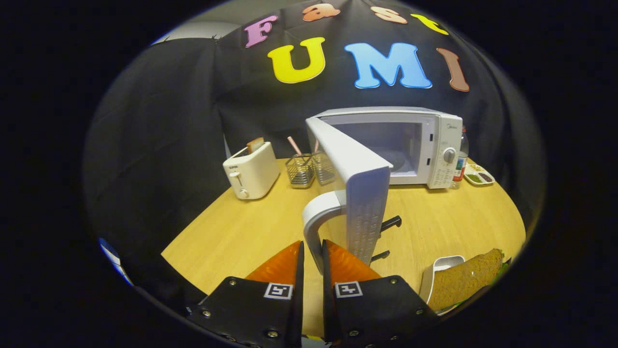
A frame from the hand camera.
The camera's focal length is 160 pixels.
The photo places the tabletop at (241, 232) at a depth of 388 mm.
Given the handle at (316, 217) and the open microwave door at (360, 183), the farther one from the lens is the handle.
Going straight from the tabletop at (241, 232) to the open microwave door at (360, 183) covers 409 mm.
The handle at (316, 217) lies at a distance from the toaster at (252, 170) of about 407 mm.
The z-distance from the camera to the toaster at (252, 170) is 468 mm.
